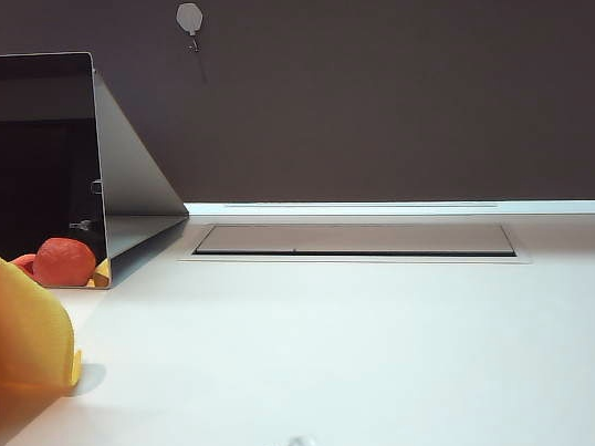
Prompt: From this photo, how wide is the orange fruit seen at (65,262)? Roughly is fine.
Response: about 6 cm

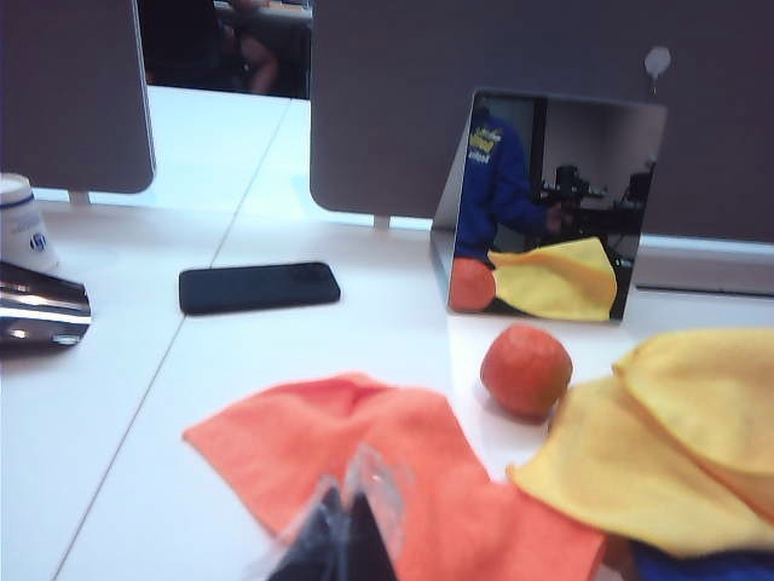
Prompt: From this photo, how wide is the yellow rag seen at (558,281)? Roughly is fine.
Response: about 8 cm

